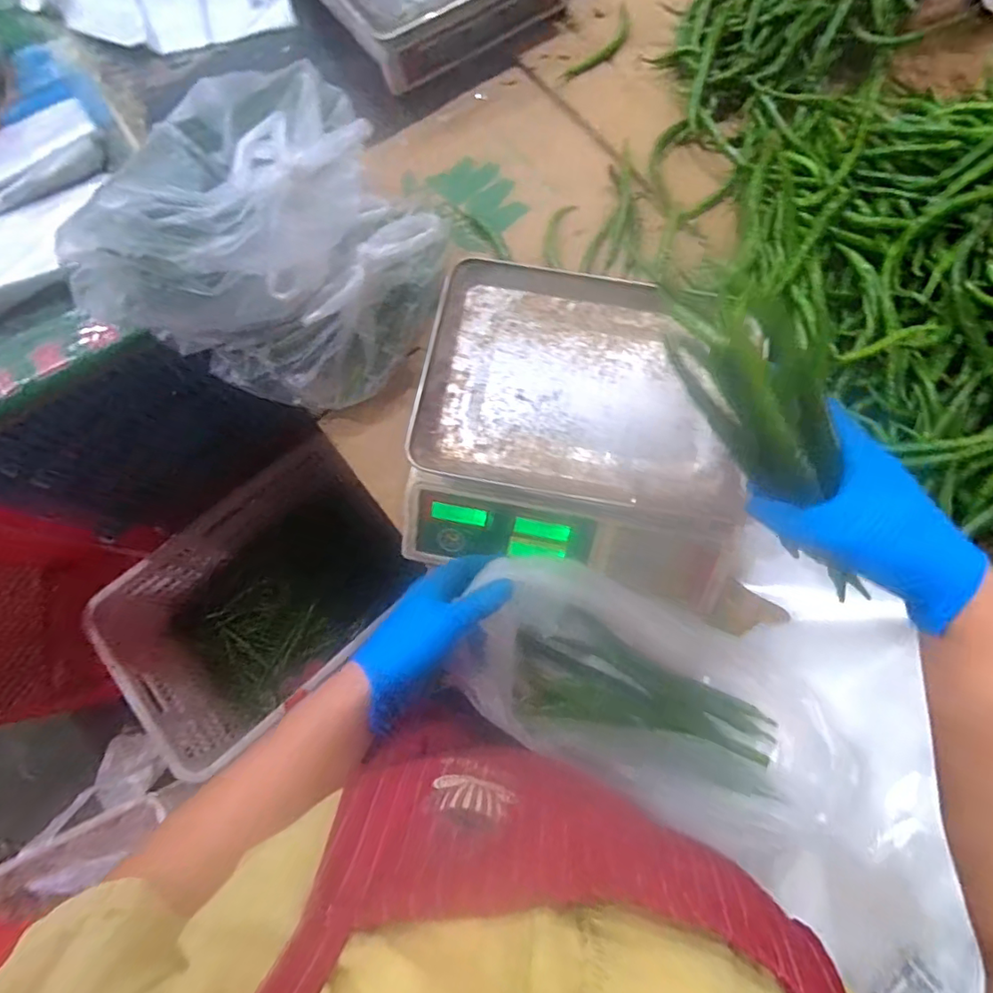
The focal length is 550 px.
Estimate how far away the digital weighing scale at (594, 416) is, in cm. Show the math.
Endpoints: (407, 432), (745, 496)
Real size ≈ 36.3 cm
Size in the image = √((745 - 407)² + (496 - 432)²) = 344 px
Distance = focal length × real size / size in the image = 550 × 36.3 / 344 = 58.0 cm
